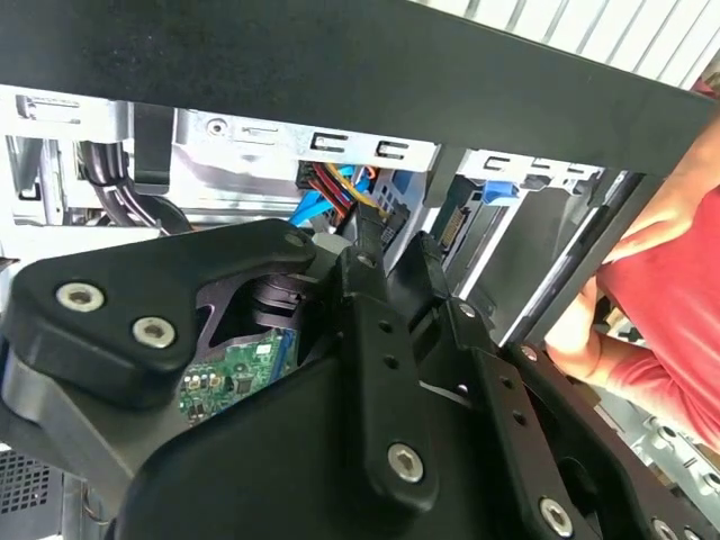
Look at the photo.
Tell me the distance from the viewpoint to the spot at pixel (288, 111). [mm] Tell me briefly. Somewhere near 119 mm.
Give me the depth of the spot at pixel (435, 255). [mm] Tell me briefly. Maybe 153 mm.
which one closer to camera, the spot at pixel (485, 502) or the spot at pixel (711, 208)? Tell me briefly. The spot at pixel (485, 502), by the look of it.
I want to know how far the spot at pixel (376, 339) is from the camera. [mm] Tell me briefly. About 88 mm.
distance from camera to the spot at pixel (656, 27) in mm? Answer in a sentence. It's about 383 mm away.
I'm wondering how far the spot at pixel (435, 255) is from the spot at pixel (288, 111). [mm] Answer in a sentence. The distance is about 68 mm.
